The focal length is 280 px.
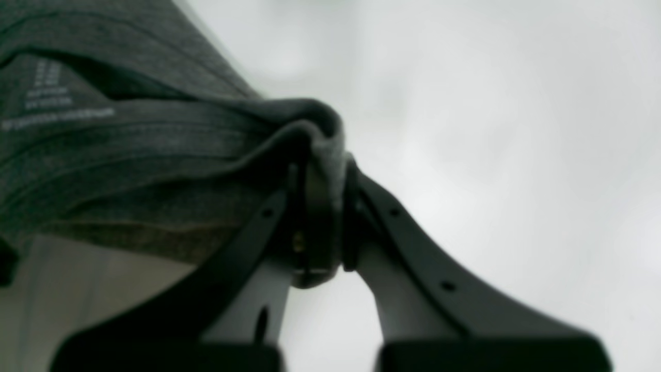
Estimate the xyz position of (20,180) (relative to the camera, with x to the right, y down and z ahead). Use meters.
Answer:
(-0.113, -0.002, 0.101)

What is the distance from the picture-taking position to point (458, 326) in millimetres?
49

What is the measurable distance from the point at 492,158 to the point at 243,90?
0.134m

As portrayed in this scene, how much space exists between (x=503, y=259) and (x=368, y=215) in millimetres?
129

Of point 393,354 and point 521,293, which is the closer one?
point 393,354

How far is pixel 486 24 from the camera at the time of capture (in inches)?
5.48

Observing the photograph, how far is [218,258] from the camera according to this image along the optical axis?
2.62 inches

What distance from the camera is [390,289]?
75 mm

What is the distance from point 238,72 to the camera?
131mm

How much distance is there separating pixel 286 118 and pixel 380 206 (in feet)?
0.193

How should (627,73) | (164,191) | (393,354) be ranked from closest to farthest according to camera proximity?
(393,354)
(164,191)
(627,73)

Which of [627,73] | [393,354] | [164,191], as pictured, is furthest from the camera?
[627,73]

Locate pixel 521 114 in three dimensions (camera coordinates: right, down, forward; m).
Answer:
(0.104, -0.039, 0.154)

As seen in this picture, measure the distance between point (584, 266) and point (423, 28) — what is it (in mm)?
187

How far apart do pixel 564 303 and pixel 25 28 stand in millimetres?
317

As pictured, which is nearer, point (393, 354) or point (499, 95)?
point (393, 354)

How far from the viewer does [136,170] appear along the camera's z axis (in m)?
0.111

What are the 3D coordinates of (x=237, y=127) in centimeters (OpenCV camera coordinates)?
(-4.0, -2.5, 12.1)

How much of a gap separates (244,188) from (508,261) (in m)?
0.159

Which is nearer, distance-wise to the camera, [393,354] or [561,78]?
[393,354]

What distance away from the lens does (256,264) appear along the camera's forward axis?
65 millimetres

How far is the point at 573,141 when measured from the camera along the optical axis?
0.165 metres

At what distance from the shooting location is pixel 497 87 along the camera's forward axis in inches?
5.81
